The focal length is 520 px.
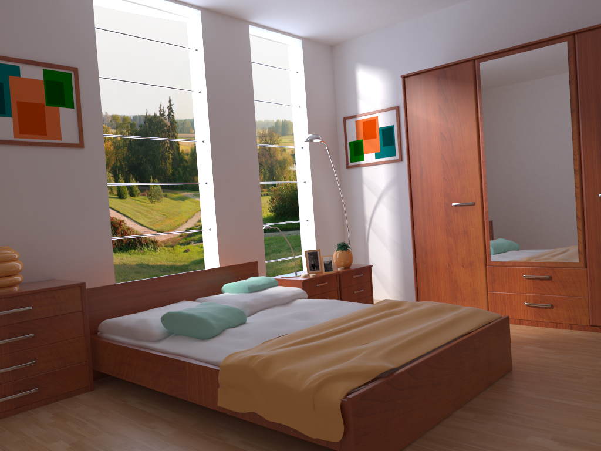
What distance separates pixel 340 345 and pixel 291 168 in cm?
484

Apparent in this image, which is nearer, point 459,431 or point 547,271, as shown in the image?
point 459,431

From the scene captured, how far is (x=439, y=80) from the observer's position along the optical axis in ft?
13.4

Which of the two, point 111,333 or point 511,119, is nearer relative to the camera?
point 111,333

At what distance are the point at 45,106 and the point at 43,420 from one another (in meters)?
1.83

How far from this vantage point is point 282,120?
273 inches

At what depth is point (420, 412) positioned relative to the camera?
6.88 feet

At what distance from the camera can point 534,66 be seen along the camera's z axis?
11.8 feet

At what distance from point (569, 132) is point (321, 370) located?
2537mm

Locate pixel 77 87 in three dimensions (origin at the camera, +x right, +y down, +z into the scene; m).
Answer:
(-1.43, -0.89, 3.35)

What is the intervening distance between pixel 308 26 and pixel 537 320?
3.13m

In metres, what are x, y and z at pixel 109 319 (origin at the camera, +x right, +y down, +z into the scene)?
(-1.11, 0.55, 3.03)

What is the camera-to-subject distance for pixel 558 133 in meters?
3.52

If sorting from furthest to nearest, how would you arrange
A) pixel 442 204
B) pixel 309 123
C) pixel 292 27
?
1. pixel 309 123
2. pixel 292 27
3. pixel 442 204

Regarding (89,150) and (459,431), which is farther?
(89,150)

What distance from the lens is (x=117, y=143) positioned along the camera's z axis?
19.0 ft

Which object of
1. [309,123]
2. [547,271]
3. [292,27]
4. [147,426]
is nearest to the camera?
[147,426]

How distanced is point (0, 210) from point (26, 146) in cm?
41

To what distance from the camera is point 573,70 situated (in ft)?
11.3

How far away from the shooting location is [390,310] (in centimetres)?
298

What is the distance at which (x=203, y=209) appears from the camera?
4260 mm

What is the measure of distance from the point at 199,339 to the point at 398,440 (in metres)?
1.18

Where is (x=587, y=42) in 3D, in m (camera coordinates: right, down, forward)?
(1.86, -1.18, 3.37)
